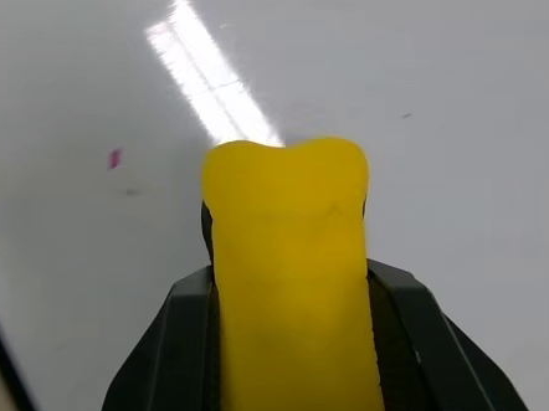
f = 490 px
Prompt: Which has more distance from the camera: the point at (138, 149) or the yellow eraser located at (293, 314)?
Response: The point at (138, 149)

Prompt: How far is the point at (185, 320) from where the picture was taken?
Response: 73 mm

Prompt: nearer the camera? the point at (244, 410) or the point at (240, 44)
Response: The point at (244, 410)

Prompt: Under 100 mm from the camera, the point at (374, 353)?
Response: Yes

